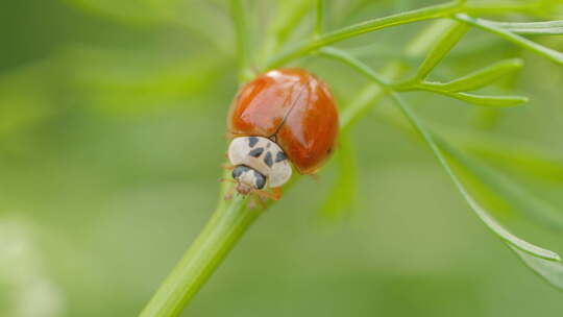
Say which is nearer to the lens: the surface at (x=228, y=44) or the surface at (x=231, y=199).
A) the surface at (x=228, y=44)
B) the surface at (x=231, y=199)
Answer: B)
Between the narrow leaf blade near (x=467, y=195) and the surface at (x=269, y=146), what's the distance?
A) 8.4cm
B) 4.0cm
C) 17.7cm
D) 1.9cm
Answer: D)
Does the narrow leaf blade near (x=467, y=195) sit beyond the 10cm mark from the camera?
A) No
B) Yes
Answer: A)
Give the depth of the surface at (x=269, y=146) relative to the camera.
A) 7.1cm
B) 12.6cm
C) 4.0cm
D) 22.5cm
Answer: A)
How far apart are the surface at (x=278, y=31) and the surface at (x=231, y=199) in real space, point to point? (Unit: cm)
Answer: 1.2cm
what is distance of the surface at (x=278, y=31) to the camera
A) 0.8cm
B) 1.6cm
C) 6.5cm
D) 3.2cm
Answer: C)
